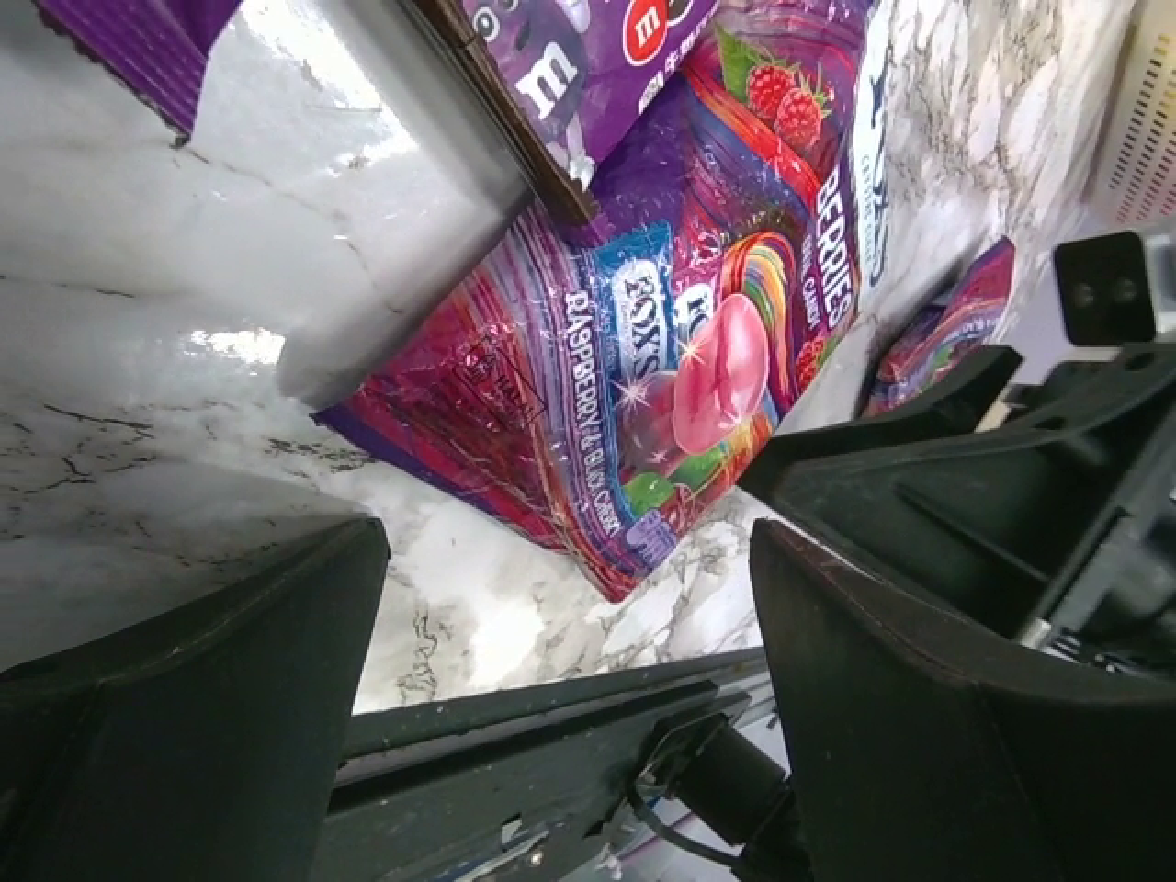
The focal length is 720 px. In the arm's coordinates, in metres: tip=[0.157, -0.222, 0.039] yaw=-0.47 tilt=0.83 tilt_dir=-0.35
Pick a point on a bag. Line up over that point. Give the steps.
Bag: pixel (699, 331)
Going straight down, the gripper lands at: (512, 503)
Error right in the picture ≈ 0.046 m
Error up in the picture ≈ 0.027 m
Picture right, in the arm's axes = (cos(yaw), sin(yaw)) = (cos(-0.47), sin(-0.47)) = (0.892, -0.453)
Picture up, in the arm's axes = (-sin(yaw), cos(yaw)) = (0.453, 0.892)
Move = error right × picture right + error up × picture up = 0.046 × (0.892, -0.453) + 0.027 × (0.453, 0.892) = (0.053, 0.003) m
New position = tip + move = (0.157, -0.222) + (0.053, 0.003) = (0.210, -0.219) m
Length of the move = √(0.053² + 0.003²) = 0.053 m
Lined up already (within 0.02 m)? 0.053 ≥ 0.02, so no
